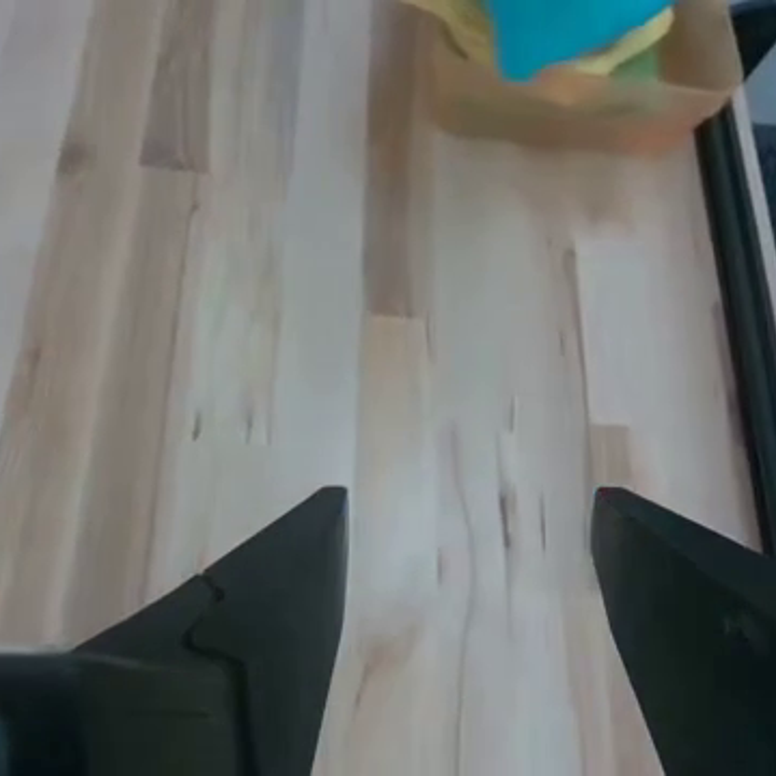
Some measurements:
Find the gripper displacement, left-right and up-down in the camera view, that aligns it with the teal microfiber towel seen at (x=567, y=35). right 0.078 m and up 0.105 m
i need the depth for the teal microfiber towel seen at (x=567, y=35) 0.382 m
